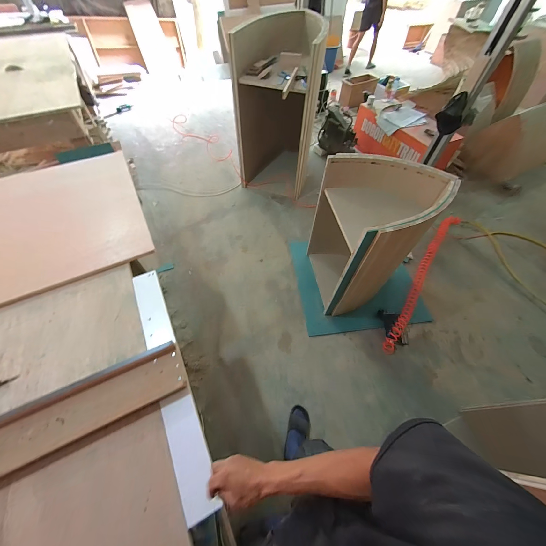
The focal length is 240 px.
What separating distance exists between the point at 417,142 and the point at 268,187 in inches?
58.84

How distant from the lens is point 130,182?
3.726 ft

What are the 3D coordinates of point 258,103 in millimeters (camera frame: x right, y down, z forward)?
(-104, -1239, 1728)

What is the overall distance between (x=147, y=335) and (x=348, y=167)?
4.167 ft

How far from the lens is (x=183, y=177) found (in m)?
2.47

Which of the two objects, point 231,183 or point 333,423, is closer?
point 333,423

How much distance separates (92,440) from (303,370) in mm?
1098

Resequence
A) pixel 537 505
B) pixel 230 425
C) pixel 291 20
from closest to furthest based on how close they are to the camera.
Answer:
pixel 537 505
pixel 230 425
pixel 291 20

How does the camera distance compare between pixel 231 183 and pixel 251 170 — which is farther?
pixel 231 183

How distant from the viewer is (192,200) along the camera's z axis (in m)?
2.29

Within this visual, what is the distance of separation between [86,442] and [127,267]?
0.55 m

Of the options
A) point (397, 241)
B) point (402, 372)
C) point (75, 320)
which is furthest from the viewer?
point (402, 372)

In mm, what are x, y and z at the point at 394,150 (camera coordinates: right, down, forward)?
(1230, -1243, 2392)

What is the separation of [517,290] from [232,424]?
220.4 cm

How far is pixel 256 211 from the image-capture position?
2255 mm

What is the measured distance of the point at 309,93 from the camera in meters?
1.58

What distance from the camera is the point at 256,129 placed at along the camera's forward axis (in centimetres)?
189.3

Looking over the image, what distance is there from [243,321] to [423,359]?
1.20 metres

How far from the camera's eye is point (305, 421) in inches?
51.51

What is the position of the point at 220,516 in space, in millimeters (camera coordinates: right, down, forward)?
(-214, 991, 962)

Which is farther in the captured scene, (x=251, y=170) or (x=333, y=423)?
(x=251, y=170)

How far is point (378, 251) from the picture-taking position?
3.529 feet

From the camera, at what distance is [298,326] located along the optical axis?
5.287ft
